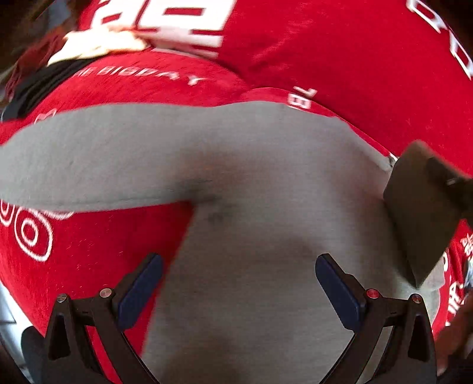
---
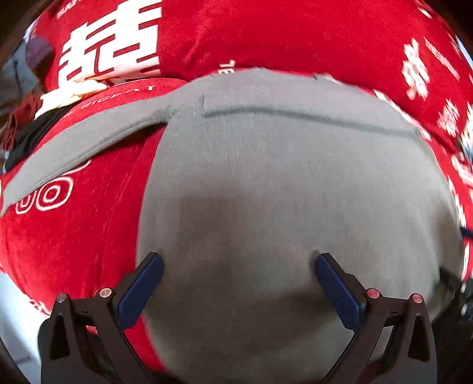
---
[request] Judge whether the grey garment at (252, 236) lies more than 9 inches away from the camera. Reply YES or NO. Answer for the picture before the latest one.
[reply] NO
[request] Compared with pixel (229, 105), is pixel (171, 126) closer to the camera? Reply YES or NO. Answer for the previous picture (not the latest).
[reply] YES
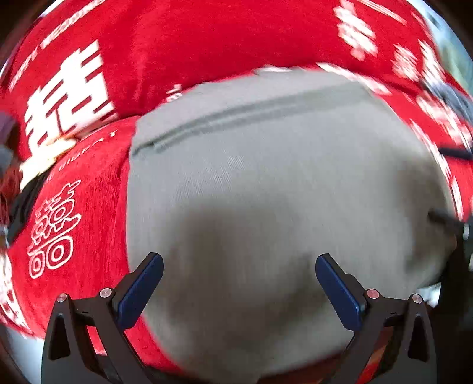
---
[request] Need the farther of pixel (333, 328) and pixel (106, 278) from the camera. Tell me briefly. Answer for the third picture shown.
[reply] Pixel (106, 278) is further away.
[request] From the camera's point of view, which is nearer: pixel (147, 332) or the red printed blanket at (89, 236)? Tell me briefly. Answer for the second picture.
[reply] pixel (147, 332)
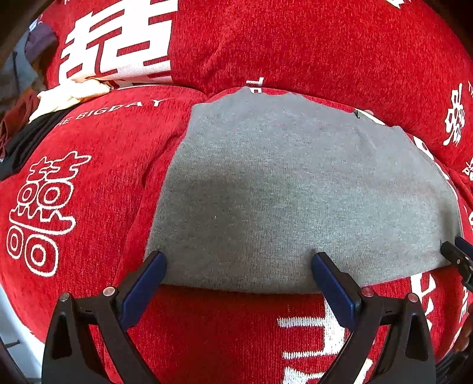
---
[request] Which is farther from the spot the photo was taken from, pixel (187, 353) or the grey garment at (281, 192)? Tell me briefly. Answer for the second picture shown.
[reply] The grey garment at (281, 192) is further away.
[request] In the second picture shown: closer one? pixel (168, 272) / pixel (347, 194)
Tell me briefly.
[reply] Pretty sure it's pixel (168, 272).
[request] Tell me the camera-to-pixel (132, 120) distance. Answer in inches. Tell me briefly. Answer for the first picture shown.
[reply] That's 5.8 inches.
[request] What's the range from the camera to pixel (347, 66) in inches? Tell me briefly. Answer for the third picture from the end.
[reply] The depth is 11.2 inches.
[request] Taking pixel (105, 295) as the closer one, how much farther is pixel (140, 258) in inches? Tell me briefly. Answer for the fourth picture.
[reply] Roughly 2.8 inches.
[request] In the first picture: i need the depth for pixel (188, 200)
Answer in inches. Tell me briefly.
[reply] That's 5.4 inches.
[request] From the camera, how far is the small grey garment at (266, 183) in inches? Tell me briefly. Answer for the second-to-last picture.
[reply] Roughly 6.2 inches.
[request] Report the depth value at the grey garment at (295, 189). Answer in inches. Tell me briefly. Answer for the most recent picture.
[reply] I'd say 5.3 inches.
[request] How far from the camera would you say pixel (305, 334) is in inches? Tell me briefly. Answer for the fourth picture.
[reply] 3.5 inches or so.
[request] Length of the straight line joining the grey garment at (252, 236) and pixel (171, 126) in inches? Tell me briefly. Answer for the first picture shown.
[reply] Roughly 4.9 inches.
